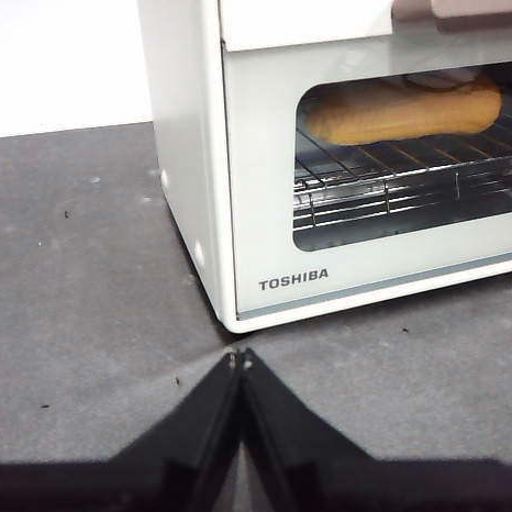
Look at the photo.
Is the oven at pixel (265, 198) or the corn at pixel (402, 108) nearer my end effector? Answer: oven
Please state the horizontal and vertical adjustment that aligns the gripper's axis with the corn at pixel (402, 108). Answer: right: 107 mm; up: 52 mm
